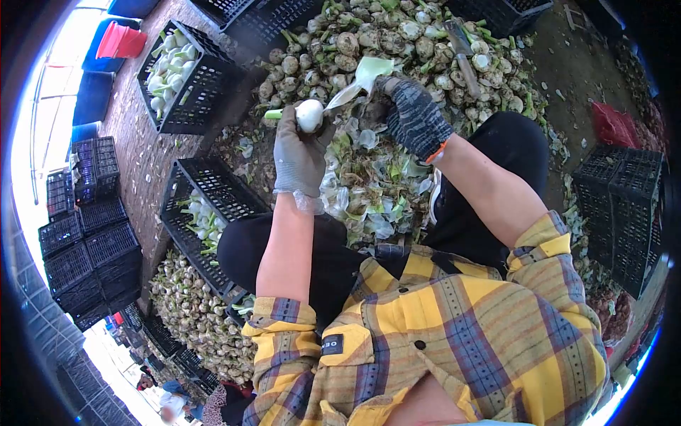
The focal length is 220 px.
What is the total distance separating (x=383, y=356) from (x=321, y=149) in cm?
29.1

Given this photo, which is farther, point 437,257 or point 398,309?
point 437,257

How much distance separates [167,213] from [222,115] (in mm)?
455

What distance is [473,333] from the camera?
0.544 feet

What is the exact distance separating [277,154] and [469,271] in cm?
35.4

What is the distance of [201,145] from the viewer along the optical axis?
72.8 cm

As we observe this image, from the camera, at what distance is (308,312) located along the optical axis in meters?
0.285

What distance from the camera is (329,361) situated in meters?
0.192

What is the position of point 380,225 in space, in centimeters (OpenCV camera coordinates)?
(11.1, 4.2, 63.2)

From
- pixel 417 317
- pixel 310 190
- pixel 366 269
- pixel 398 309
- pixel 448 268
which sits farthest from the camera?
pixel 366 269

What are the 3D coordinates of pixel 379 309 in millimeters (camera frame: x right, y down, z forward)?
(48, 126, 256)

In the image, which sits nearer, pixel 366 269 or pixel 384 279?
pixel 384 279

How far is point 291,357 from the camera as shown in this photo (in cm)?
20.7

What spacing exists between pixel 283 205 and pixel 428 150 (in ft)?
0.635

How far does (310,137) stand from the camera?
0.313 metres

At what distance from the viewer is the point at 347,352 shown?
20.0 cm

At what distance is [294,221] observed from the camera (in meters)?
0.280

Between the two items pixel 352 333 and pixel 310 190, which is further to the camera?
pixel 310 190

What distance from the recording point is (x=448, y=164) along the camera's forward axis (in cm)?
23.3

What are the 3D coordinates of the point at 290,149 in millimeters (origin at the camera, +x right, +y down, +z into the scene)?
(-65, -77, 263)

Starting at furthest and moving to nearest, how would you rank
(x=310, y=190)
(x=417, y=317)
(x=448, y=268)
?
(x=448, y=268), (x=310, y=190), (x=417, y=317)

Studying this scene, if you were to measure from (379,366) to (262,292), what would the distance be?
19.0 centimetres

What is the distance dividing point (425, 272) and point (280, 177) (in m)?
0.265
